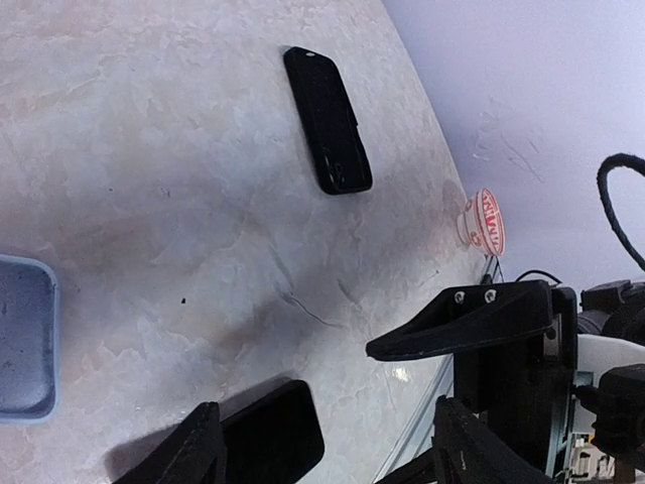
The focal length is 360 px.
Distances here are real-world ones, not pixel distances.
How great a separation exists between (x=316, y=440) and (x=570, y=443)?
17.8 centimetres

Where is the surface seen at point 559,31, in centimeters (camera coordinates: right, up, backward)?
(43.2, 38.5, -47.0)

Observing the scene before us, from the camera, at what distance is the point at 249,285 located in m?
0.232

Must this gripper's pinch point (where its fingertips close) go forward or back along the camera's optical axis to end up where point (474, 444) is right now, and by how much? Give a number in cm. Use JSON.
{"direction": "back", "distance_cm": 2.9}

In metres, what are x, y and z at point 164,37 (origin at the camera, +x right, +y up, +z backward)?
(-0.115, 0.148, -0.210)

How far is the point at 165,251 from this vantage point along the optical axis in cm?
19.1

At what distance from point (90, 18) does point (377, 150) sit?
323mm

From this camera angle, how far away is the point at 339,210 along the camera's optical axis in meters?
0.323

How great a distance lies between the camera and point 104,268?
16.1 cm

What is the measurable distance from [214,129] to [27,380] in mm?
195

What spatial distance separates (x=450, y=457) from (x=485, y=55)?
0.701 metres

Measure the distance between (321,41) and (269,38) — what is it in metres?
0.092

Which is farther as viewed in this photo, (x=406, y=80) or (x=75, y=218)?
(x=406, y=80)

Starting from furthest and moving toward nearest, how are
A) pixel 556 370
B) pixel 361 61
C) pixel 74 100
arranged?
pixel 361 61, pixel 74 100, pixel 556 370

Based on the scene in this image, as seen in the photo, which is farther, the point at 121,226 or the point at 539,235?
the point at 539,235

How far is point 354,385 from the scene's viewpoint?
29.0 cm

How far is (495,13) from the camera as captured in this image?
52.4cm

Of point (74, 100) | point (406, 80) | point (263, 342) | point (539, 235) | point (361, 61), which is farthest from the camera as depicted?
point (539, 235)

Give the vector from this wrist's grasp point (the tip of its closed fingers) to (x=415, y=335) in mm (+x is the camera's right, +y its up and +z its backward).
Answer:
(33, 16, -34)

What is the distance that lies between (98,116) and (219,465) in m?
0.189

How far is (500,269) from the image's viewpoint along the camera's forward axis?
0.724 m

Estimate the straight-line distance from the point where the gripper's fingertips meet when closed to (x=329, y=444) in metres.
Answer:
0.194

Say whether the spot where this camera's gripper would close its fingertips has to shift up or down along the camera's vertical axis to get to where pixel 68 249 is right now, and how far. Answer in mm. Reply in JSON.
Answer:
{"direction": "up", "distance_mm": 47}

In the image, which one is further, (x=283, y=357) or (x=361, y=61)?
(x=361, y=61)

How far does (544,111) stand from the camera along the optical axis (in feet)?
1.805

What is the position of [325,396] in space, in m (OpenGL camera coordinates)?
(0.001, -0.121, -0.262)

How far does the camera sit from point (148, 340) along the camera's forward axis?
0.172m
